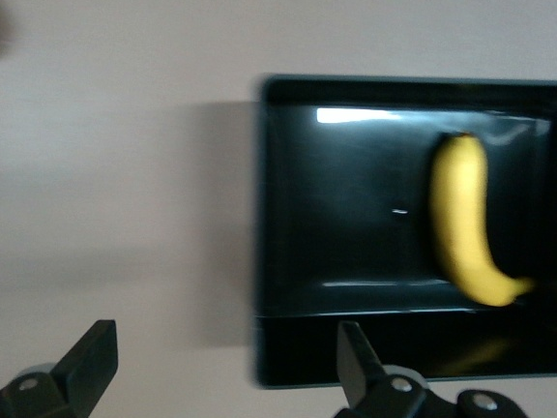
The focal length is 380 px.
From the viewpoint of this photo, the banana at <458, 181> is 35 centimeters away.
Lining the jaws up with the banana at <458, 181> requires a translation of 21 centimeters to the right and 6 centimeters up.
